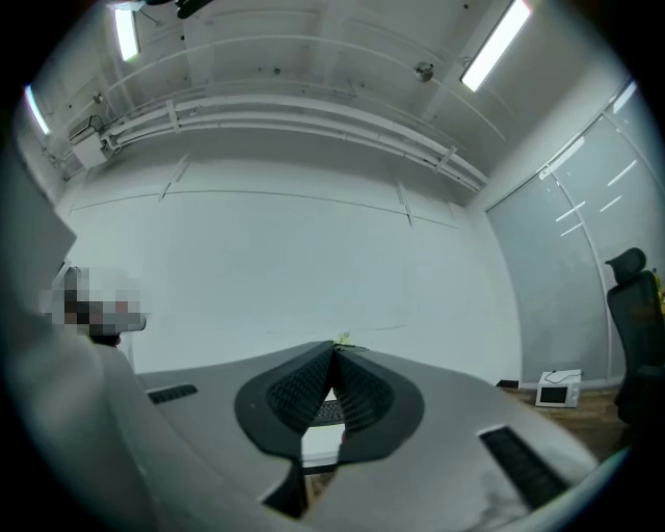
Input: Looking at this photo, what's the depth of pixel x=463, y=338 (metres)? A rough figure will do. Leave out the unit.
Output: 1.3
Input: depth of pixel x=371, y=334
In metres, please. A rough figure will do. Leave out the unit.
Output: 1.1
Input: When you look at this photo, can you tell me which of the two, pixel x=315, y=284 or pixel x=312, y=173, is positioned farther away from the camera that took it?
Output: pixel x=312, y=173
